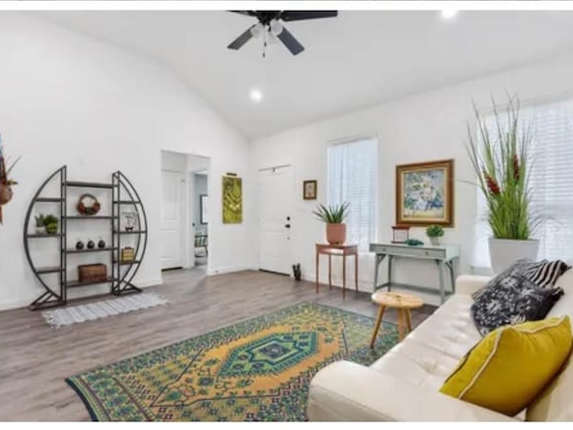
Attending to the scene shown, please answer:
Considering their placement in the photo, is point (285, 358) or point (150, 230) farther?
point (150, 230)

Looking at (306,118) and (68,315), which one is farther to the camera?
(306,118)

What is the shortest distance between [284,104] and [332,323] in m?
3.50

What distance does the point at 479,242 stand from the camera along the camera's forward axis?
3.59 metres

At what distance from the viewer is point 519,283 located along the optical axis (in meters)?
1.87

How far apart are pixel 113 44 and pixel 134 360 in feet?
14.1

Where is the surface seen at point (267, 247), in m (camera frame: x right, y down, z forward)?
(-0.38, 0.64, 6.15)

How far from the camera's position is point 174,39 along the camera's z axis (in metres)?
4.32

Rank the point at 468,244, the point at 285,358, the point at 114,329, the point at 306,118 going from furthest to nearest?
the point at 306,118, the point at 468,244, the point at 114,329, the point at 285,358

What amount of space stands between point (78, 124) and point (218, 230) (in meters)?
2.71

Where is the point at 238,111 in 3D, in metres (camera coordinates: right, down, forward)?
(-0.87, -1.86, 5.65)

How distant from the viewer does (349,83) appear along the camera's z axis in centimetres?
420

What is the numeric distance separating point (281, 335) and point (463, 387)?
6.75ft

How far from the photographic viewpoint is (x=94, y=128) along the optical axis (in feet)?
14.3

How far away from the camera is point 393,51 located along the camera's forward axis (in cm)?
352

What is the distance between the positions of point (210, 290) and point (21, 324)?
2.11 metres

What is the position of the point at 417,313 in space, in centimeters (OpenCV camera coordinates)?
(152, 114, 361)

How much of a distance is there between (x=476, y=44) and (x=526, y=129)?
1.02m

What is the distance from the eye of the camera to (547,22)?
2.79 meters

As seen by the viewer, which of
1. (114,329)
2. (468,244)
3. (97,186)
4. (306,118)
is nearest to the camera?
(114,329)

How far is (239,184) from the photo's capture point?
6222 mm

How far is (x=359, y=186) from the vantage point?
15.3 feet

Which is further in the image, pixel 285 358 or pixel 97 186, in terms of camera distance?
pixel 97 186
